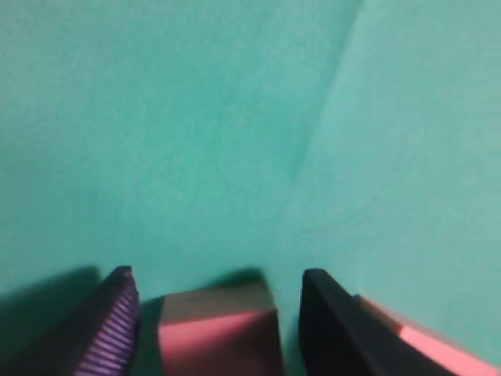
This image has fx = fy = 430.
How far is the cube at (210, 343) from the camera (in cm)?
10.7
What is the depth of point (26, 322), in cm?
13.5
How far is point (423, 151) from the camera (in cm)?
14.1
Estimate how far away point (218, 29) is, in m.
0.14
